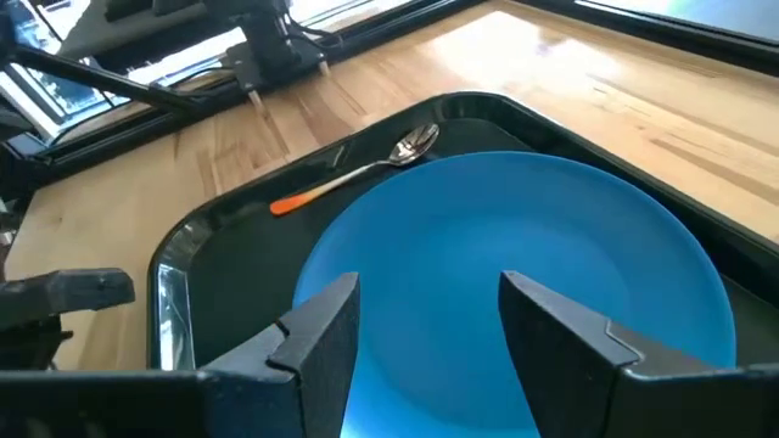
To reach the plate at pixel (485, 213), the hand has to go right.
Projected onto the approach axis, the distance from the fingertips to the spoon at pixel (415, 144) comes to 28.4 centimetres.
